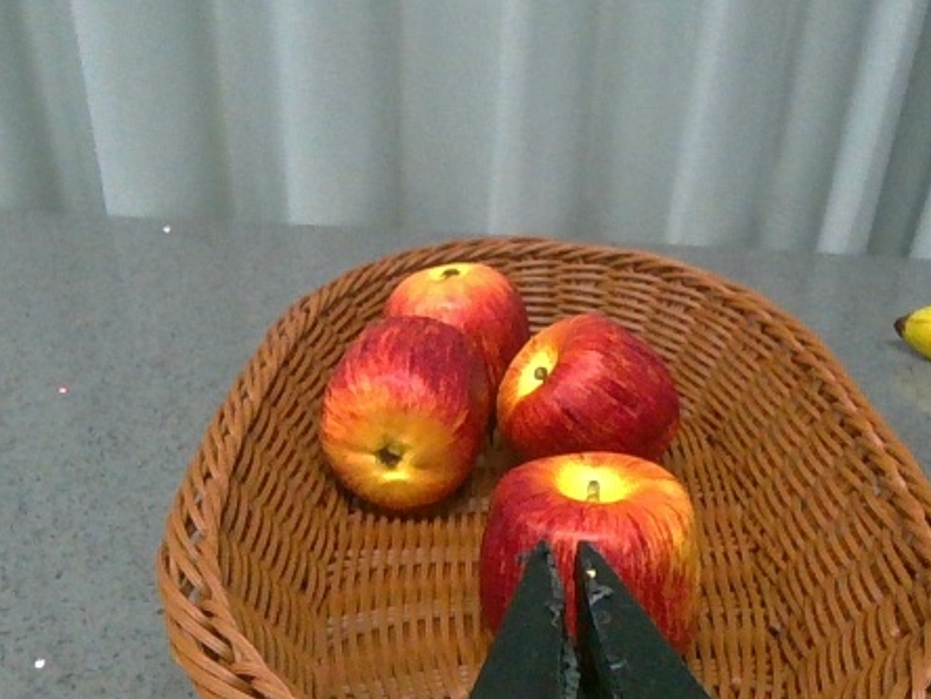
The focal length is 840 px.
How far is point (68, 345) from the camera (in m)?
0.474
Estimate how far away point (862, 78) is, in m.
0.587
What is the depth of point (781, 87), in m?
0.615
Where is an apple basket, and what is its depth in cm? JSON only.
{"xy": [330, 639], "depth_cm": 27.3}
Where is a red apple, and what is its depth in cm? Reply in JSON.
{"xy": [586, 387], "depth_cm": 30.5}
